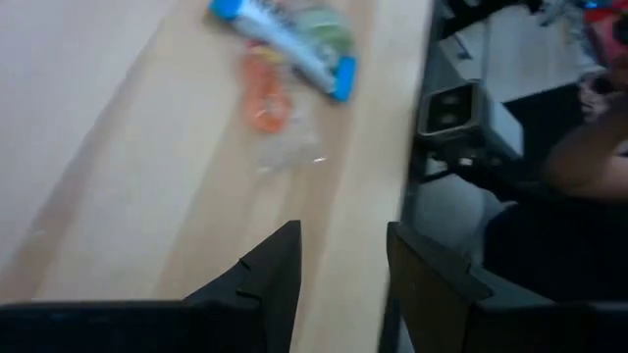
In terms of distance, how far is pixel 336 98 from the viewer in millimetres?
205

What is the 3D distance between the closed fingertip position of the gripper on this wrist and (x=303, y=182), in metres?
0.077

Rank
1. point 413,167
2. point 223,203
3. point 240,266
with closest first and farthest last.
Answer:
point 240,266 → point 223,203 → point 413,167

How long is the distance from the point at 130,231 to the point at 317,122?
0.118 m

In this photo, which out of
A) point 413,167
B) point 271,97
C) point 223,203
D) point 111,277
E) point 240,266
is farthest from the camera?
point 413,167

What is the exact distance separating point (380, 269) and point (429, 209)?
7.7 cm

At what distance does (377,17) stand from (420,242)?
227mm

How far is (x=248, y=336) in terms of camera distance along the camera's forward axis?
0.160ft

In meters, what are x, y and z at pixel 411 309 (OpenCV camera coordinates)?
(0.026, 0.035, 0.085)

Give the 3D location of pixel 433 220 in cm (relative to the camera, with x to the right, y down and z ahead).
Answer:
(9.7, 3.4, 26.3)

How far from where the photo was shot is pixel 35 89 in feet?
0.369

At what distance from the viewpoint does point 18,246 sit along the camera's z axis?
0.104m

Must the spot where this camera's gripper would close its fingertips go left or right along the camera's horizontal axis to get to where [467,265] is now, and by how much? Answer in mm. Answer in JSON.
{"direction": "right", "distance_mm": 25}

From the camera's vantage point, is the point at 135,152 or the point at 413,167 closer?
the point at 135,152

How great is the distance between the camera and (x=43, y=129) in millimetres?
112

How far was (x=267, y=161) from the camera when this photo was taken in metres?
0.170

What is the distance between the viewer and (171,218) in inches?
5.31

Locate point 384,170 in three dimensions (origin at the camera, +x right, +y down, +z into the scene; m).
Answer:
(0.049, -0.007, 0.231)

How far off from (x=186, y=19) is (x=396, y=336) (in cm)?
22.6

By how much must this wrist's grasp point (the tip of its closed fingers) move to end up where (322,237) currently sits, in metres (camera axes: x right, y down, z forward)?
(-0.007, 0.015, 0.076)

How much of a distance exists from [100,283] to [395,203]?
7.19 inches

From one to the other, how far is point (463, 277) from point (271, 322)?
4.1 cm

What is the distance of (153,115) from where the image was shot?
0.137 m

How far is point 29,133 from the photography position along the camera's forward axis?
110mm

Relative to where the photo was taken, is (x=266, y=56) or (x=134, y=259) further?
(x=266, y=56)

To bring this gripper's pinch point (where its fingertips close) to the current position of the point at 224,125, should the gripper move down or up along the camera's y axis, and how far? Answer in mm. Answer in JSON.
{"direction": "up", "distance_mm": 46}

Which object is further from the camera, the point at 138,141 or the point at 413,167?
the point at 413,167
